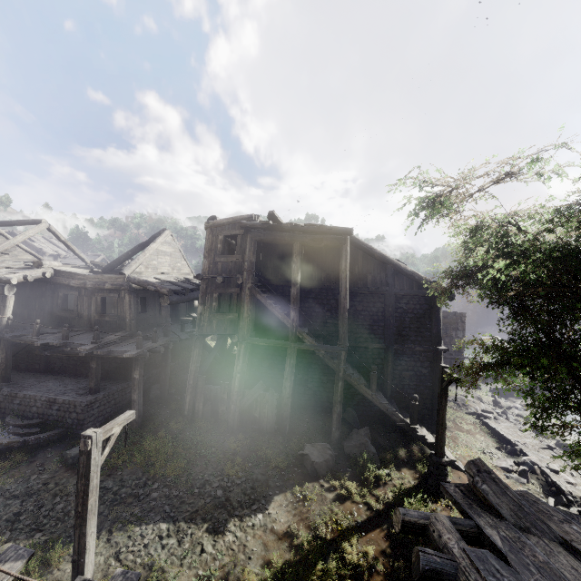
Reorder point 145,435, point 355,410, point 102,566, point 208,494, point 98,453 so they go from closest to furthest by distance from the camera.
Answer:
point 98,453
point 102,566
point 208,494
point 145,435
point 355,410

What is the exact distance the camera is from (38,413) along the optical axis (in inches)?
497

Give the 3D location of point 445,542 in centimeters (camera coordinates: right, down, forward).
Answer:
(197, 320, 370)

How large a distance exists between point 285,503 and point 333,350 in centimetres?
604

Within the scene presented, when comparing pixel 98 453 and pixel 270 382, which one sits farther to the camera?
pixel 270 382

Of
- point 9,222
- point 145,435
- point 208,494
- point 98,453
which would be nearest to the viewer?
point 98,453

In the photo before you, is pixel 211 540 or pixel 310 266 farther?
pixel 310 266

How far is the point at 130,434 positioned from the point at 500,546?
13.5m

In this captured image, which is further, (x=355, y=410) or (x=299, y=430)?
(x=355, y=410)

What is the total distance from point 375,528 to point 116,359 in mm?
14245

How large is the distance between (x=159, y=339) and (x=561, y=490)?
19.0 meters

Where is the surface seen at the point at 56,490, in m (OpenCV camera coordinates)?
(-8.00, 6.85, 9.94)

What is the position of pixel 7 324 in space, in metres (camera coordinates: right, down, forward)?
(-13.56, 1.63, 13.93)

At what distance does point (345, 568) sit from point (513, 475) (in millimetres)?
10062

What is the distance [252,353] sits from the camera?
15.8 meters

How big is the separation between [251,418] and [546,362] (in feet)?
36.8

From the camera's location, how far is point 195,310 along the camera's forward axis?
2412 centimetres

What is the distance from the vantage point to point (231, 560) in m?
8.16

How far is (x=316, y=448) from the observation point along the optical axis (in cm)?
1227

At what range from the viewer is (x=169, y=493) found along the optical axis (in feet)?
33.2

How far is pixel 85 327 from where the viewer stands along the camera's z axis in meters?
15.6

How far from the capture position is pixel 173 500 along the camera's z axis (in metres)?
9.86

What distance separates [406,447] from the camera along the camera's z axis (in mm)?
13672
